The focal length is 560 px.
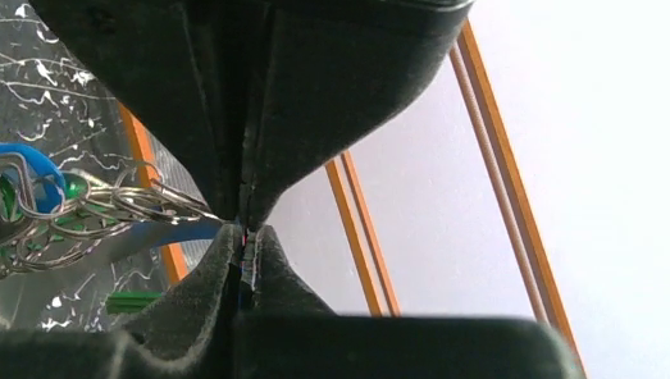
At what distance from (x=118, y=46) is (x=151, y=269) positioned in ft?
1.26

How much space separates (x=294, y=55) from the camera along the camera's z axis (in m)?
0.07

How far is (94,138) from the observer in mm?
397

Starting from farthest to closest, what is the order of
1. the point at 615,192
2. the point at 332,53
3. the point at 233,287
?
the point at 615,192
the point at 233,287
the point at 332,53

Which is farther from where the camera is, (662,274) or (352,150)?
(662,274)

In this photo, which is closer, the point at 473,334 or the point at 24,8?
the point at 473,334

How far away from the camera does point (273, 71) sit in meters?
0.07

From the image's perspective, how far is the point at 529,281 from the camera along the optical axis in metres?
0.50

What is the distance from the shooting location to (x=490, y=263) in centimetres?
70.9

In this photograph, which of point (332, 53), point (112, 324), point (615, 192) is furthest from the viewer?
point (615, 192)

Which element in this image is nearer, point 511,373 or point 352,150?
point 511,373

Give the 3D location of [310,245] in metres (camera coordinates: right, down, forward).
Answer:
(-0.025, 0.054, 0.549)

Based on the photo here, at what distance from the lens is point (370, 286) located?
0.54 meters

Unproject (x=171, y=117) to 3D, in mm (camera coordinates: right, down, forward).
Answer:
(-27, -12, 87)

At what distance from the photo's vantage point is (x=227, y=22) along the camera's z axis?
75 mm

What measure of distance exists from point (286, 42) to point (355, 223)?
18.89 inches

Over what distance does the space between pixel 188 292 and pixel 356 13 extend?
55mm

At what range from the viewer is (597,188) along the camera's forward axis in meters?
0.68

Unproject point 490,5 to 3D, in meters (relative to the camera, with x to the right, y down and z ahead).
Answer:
(0.166, -0.200, 0.615)

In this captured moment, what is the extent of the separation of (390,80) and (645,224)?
2.344 ft

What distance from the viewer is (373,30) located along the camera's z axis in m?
0.06

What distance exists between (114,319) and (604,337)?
61.7 centimetres

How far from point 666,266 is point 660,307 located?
0.178 ft
